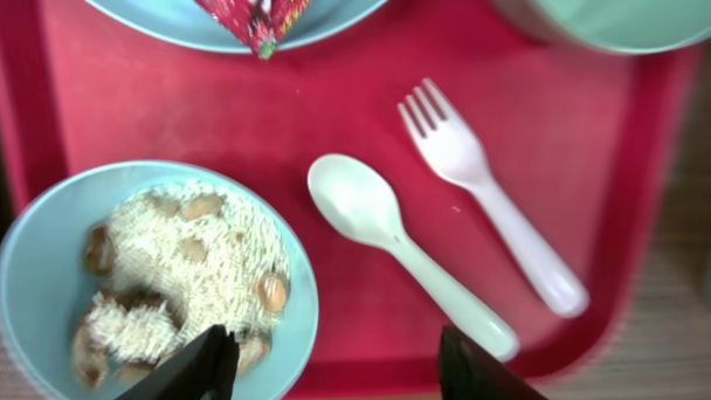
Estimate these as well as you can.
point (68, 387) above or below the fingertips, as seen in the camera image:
below
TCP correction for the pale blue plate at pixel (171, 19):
left: 0.067 m; up: 0.075 m
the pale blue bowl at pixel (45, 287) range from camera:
0.150 m
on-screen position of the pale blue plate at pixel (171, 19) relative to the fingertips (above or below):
above
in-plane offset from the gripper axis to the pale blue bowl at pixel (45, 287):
left: 0.116 m; down: 0.021 m
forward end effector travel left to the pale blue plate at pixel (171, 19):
0.101 m
